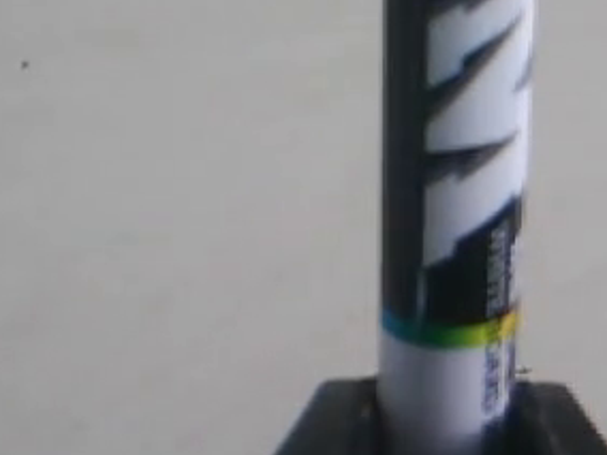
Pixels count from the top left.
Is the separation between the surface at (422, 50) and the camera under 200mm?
yes
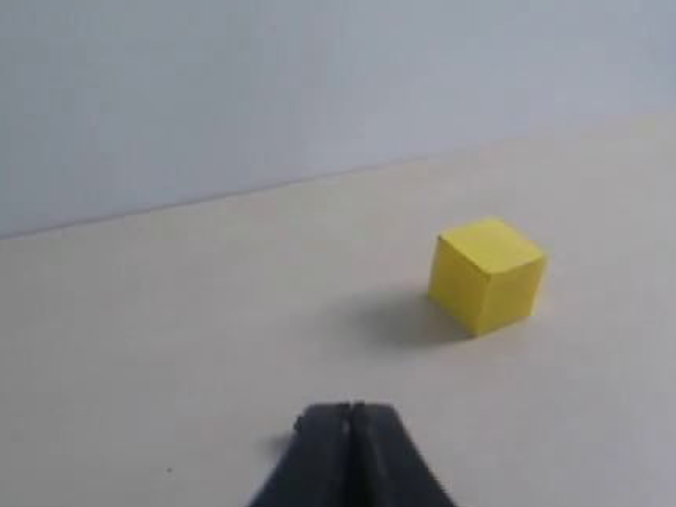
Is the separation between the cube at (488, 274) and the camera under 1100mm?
yes
